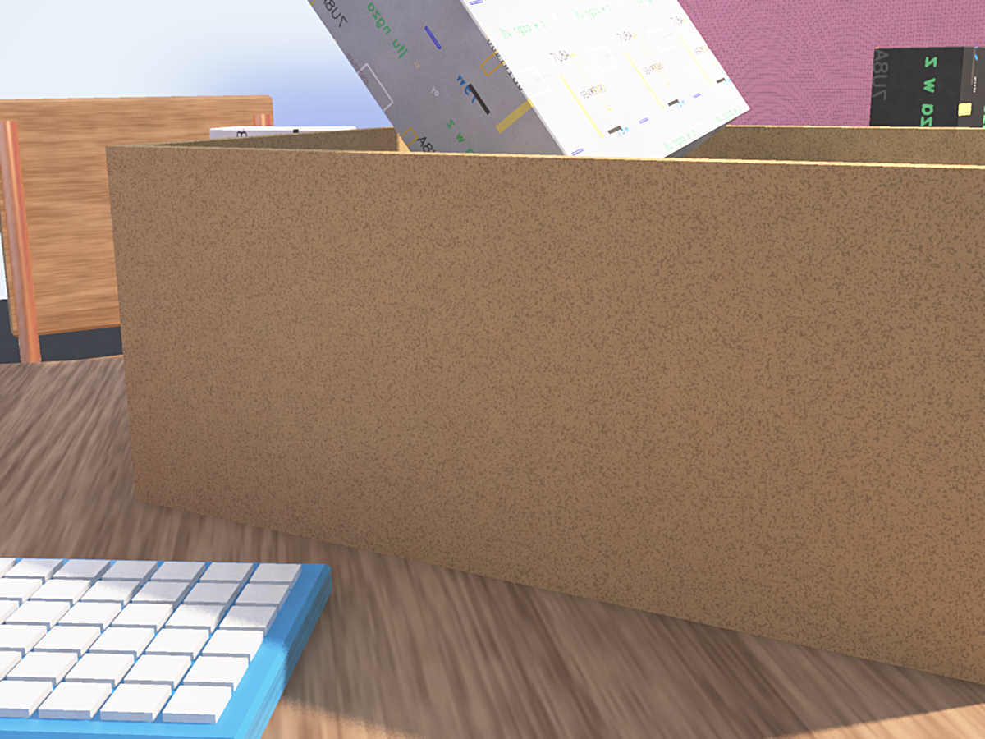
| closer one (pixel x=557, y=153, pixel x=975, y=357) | pixel x=975, y=357 |
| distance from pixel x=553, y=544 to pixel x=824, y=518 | 10.8 cm |
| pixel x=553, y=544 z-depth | 46.5 cm |
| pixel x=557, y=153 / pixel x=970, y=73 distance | 46.3 cm |
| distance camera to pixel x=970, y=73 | 80.2 cm |
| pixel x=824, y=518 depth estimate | 40.9 cm |
